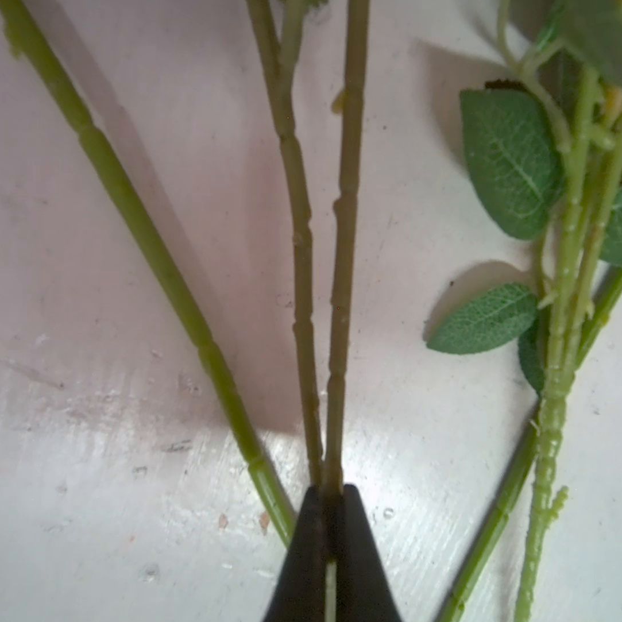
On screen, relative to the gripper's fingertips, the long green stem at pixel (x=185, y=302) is higher.
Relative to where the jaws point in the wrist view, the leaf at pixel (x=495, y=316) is 1.2 in up.
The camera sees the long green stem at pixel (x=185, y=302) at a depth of 3.8 in.
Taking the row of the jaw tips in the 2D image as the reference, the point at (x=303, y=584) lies below it.
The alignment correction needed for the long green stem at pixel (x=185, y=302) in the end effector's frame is 1.4 in left and 1.7 in up.
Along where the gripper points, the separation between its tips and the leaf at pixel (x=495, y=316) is 1.4 in.
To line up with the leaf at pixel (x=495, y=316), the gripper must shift right.
